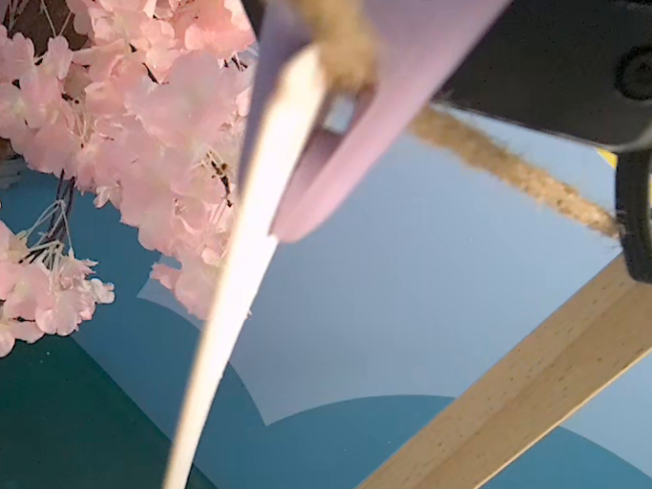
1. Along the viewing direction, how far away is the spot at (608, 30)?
It's roughly 4.5 in from the lens.
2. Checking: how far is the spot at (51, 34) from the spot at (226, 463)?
Around 20.5 in.
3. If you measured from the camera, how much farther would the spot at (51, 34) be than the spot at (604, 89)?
Roughly 11.0 in.
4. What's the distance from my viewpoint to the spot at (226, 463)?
Maybe 29.6 in.
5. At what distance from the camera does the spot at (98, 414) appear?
I'd estimate 25.3 in.
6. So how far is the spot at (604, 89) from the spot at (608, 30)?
roughly 0.3 in
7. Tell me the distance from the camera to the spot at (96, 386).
It's about 26.4 in away.
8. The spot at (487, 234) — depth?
Somewhere near 27.3 in.
